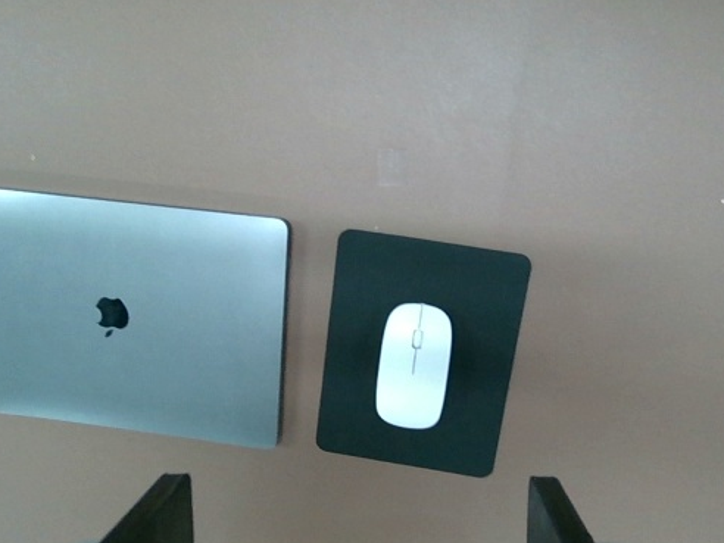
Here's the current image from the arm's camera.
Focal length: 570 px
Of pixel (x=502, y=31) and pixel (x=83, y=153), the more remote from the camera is pixel (x=83, y=153).
